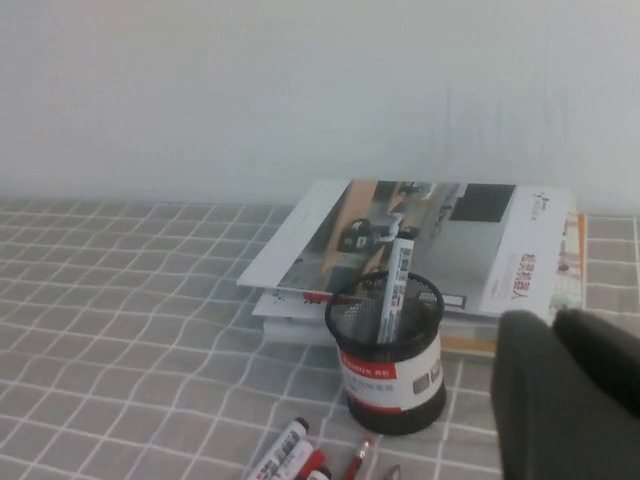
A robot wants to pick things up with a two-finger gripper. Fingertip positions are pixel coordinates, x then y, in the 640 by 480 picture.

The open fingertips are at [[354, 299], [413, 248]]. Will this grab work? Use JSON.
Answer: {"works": false, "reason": "slips"}

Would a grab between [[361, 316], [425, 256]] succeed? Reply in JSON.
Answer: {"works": false, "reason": "slips"}

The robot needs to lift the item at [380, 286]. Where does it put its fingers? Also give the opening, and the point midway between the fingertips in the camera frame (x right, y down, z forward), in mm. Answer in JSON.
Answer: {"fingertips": [[344, 279], [451, 290]], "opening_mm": 90, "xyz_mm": [67, 31, 489]}

